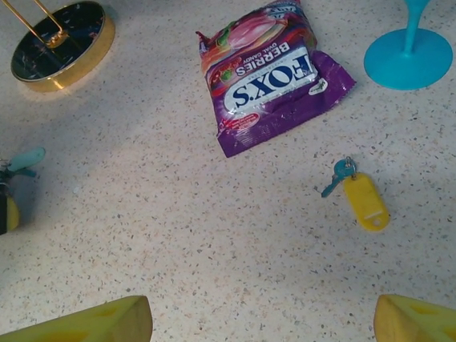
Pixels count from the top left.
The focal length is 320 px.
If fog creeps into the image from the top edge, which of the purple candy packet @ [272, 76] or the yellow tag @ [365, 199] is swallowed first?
the purple candy packet
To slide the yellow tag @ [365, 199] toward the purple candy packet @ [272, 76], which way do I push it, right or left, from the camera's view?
left
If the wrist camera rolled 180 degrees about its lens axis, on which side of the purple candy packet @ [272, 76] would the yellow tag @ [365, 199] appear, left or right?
left
